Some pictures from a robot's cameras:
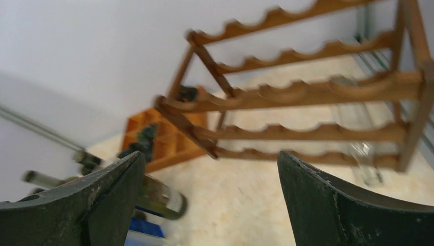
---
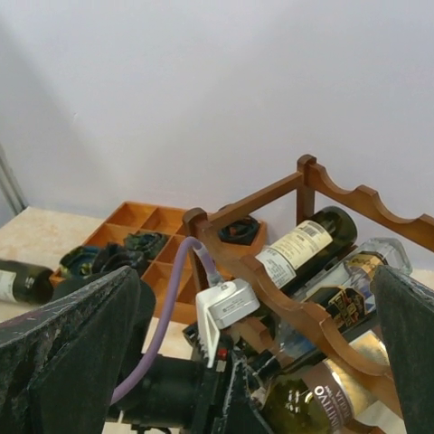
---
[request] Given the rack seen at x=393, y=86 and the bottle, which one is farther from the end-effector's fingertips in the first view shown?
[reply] The bottle.
